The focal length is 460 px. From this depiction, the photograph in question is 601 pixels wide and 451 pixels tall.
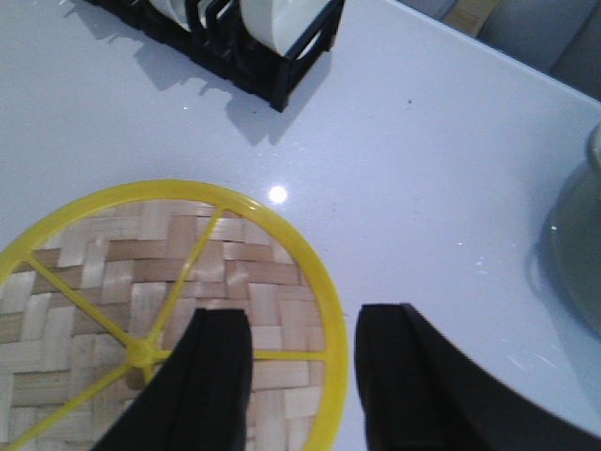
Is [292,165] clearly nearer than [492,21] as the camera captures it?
Yes

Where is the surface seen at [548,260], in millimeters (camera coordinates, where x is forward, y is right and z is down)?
(471, 254, 46)

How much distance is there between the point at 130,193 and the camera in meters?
0.284

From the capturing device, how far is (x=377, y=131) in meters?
0.509

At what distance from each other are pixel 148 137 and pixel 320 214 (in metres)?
0.191

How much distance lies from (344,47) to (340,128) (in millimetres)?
114

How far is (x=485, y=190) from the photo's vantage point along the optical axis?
49.6cm

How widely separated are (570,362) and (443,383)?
432 millimetres

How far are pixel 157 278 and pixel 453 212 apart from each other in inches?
13.05

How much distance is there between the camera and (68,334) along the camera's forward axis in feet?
0.773

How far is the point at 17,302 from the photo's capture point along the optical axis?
246 mm

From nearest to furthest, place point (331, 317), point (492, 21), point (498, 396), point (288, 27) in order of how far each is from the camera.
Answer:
point (498, 396), point (331, 317), point (288, 27), point (492, 21)

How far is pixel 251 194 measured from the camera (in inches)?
18.14

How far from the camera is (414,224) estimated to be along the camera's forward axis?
0.469 meters

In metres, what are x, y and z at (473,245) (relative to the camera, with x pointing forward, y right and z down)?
(0.468, 0.177, 0.031)

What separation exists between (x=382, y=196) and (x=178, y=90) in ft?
0.803

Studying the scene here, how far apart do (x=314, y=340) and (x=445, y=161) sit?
1.020ft

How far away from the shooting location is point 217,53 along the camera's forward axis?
19.38 inches

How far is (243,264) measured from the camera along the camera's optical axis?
10.68 inches

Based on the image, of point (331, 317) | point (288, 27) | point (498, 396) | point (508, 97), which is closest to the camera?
point (498, 396)

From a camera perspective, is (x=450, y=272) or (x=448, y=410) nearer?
(x=448, y=410)

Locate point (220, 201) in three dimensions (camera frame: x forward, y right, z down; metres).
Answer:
(0.290, -0.049, -0.008)

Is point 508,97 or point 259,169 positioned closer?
point 259,169
